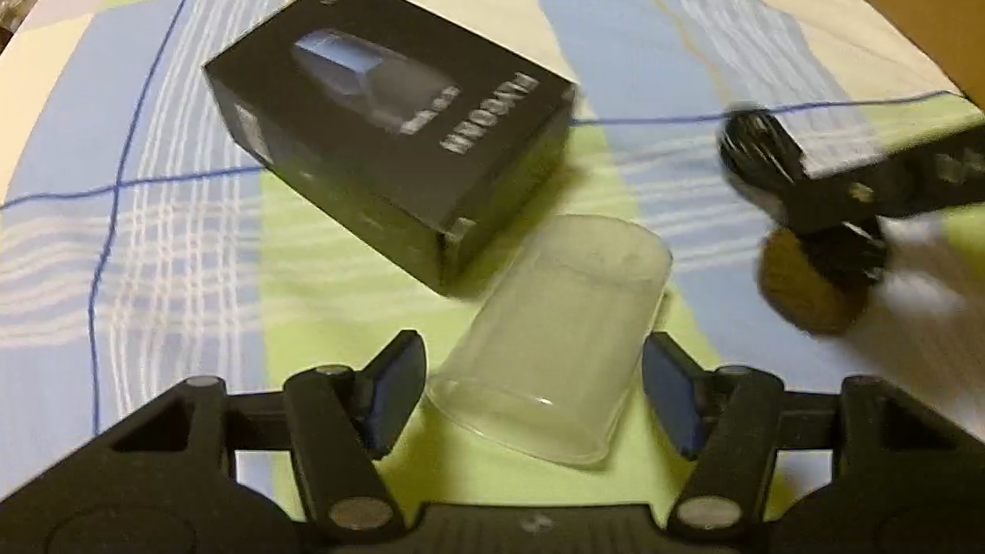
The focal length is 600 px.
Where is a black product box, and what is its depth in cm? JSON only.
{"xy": [417, 131], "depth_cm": 19.0}
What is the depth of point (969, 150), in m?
0.104
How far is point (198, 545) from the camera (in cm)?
4.8
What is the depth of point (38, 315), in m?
0.173
